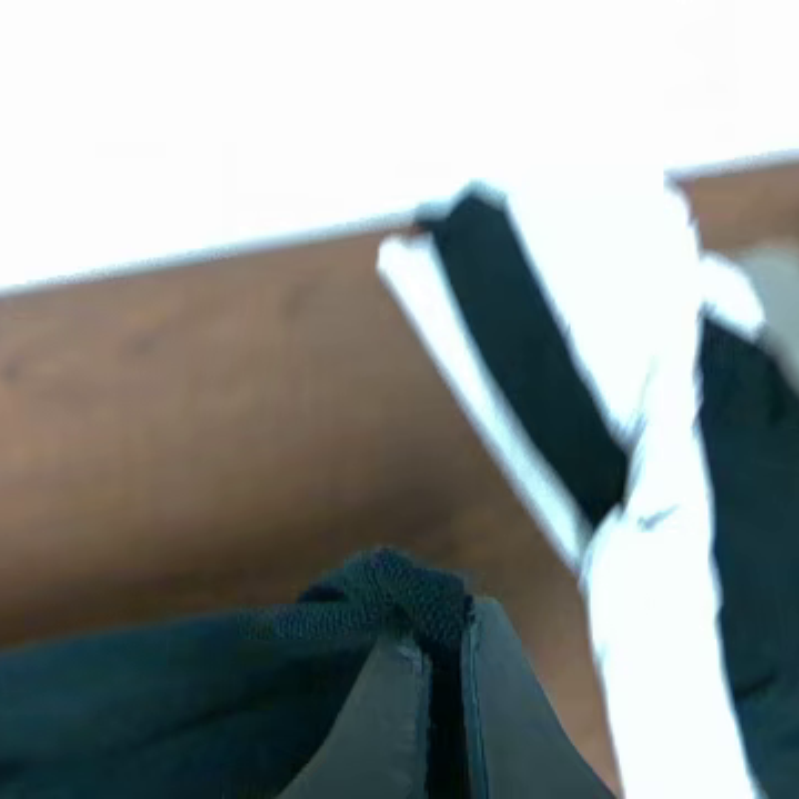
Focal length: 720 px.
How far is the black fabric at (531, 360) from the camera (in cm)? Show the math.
Physical size ≈ 6.0 cm
Edges: (494, 379), (562, 345)
Size in pixels = √((562 − 494)² + (379 − 345)²) = 76 px
Depth = focal length × physical size / size in pixels = 720 × 6.0 / 76 = 56.8 cm
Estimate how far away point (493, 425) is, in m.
0.56
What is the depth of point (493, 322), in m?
0.60
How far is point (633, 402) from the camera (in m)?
0.53
